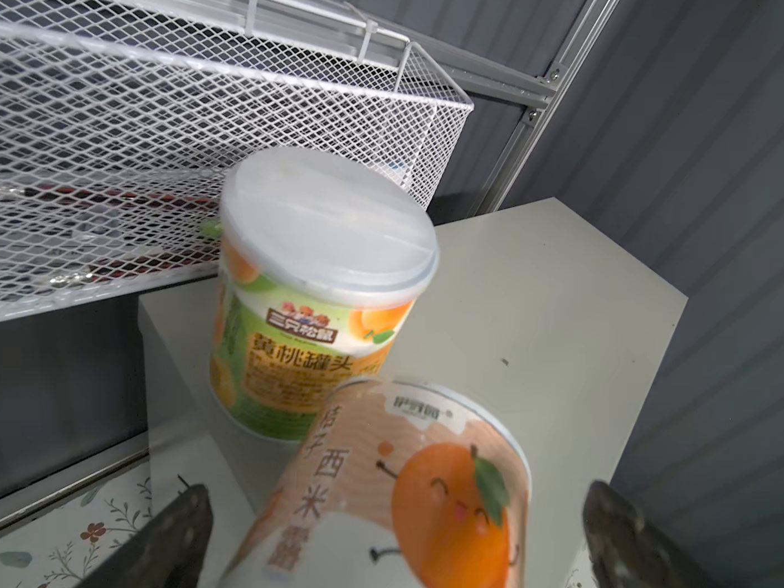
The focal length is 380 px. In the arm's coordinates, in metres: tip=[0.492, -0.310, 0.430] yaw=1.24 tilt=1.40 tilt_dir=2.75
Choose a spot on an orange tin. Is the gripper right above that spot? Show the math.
Orange tin: at (450, 510)
Going straight down, the gripper lands at: (392, 506)
Offset right in the image ≈ 0.008 m
Offset up in the image ≈ -0.007 m
Image right, in the arm's axes = (cos(yaw), sin(yaw)) = (cos(1.24), sin(1.24)) = (0.325, 0.946)
Image up, in the arm's axes = (-sin(yaw), cos(yaw)) = (-0.946, 0.325)
Move = offset right × image right + offset up × image up = 0.008 × (0.325, 0.946) + (-0.007) × (-0.946, 0.325) = (0.009, 0.005) m
New position = tip + move = (0.492, -0.310) + (0.009, 0.005) = (0.501, -0.305) m
Distance to move = √(0.009² + 0.005²) = 0.010 m
Lined up (within 0.02 m)? 0.010 < 0.02, so yes
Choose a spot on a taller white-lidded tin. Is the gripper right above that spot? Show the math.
Taller white-lidded tin: at (323, 233)
Going straight down, the gripper lands at: (392, 506)
Offset right in the image ≈ -0.034 m
Offset up in the image ≈ 0.056 m
Image right, in the arm's axes = (cos(yaw), sin(yaw)) = (cos(1.24), sin(1.24)) = (0.325, 0.946)
Image up, in the arm's axes = (-sin(yaw), cos(yaw)) = (-0.946, 0.325)
Move = offset right × image right + offset up × image up = -0.034 × (0.325, 0.946) + 0.056 × (-0.946, 0.325) = (-0.064, -0.014) m
New position = tip + move = (0.492, -0.310) + (-0.064, -0.014) = (0.428, -0.324) m
Distance to move = √((-0.064)² + (-0.014)²) = 0.066 m
Lined up (within 0.02 m)? 0.066 ≥ 0.02, so no
